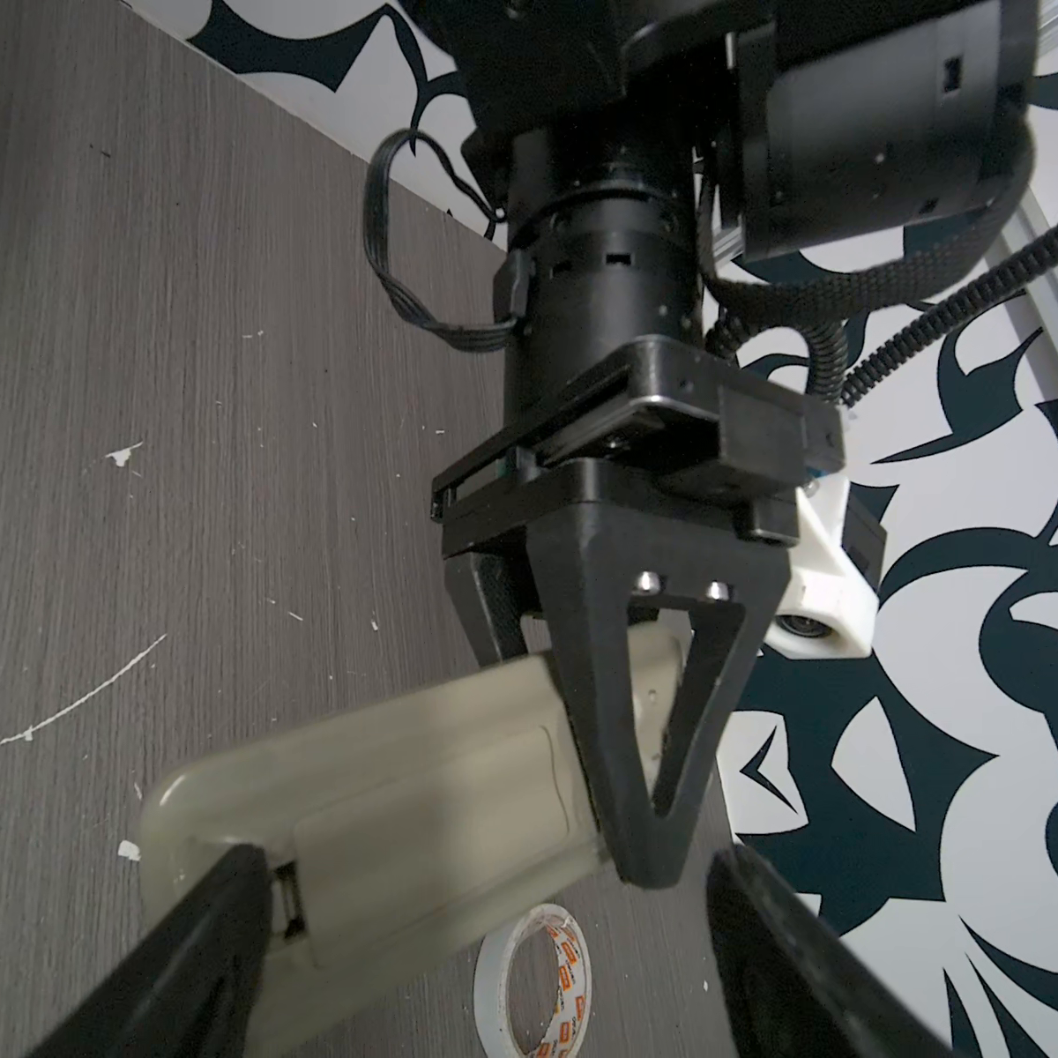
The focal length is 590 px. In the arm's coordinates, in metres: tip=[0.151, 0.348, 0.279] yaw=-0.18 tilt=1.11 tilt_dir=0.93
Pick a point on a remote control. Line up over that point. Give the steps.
Remote control: at (383, 805)
Spot straight below the gripper: (404, 873)
Gap right in the image ≈ -0.006 m
Gap up in the image ≈ 0.010 m
Image right, in the arm's axes = (cos(yaw), sin(yaw)) = (cos(-0.18), sin(-0.18)) = (0.984, -0.179)
Image up, in the arm's axes = (-sin(yaw), cos(yaw)) = (0.179, 0.984)
Move = gap right × image right + gap up × image up = -0.006 × (0.984, -0.179) + 0.010 × (0.179, 0.984) = (-0.004, 0.011) m
Target = tip + move = (0.151, 0.348) + (-0.004, 0.011) = (0.147, 0.359) m
Length of the move = √((-0.004)² + 0.011²) = 0.012 m
Lined up before the move (within 0.02 m)? 0.012 < 0.02, so yes
